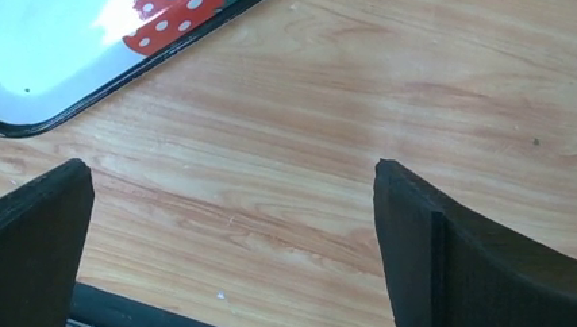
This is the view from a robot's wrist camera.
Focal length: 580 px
Q1. The spot at pixel (2, 258) nearer to the lens than the spot at pixel (410, 295)?
A1. Yep

Q2. distance from camera to the spot at pixel (4, 187)? (in centimetres)
A2. About 33.8 centimeters

Q3. Would you say the spot at pixel (426, 211) is behind the spot at pixel (480, 99), depth-wise, from the camera's view?
A3. Nope

Q4. distance from camera to the spot at pixel (473, 285)? (in centimetres)
A4. About 8.7 centimeters

